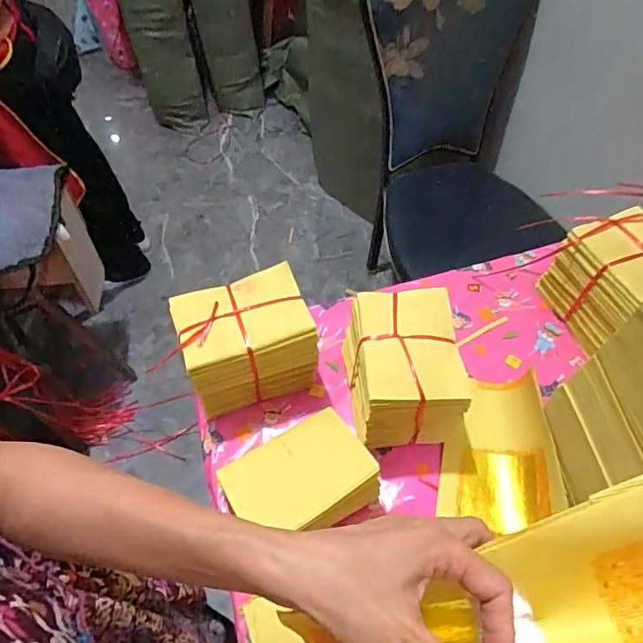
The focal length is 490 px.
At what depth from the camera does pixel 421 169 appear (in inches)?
57.54

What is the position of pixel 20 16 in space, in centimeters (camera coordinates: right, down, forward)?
(-75.8, -76.9, 123.7)

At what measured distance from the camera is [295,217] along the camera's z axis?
1931 millimetres

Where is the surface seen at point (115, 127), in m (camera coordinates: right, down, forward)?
(-0.969, -0.912, 2.312)

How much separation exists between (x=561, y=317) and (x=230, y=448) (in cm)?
53.4

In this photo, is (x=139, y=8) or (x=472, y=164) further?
(x=139, y=8)

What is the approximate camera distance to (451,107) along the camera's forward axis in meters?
1.353

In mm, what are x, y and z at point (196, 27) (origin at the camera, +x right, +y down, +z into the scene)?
(-583, -1370, 2289)

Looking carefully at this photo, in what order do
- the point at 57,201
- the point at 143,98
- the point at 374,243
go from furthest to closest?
the point at 143,98
the point at 374,243
the point at 57,201

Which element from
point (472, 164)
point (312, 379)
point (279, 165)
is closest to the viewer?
point (312, 379)

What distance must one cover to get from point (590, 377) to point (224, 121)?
2.202 metres

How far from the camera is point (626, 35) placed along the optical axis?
134.1 cm

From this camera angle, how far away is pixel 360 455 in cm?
56.7

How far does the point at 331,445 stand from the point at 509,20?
3.835 feet

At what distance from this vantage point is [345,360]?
28.07 inches

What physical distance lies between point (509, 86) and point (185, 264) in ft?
4.120

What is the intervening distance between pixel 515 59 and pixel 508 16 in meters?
0.138

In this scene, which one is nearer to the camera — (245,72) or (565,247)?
(565,247)

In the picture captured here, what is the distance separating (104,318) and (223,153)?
3.016 ft

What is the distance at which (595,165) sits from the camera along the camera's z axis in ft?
5.636

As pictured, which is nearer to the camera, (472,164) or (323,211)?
(472,164)

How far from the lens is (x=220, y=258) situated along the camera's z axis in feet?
6.206

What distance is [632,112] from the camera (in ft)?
5.061
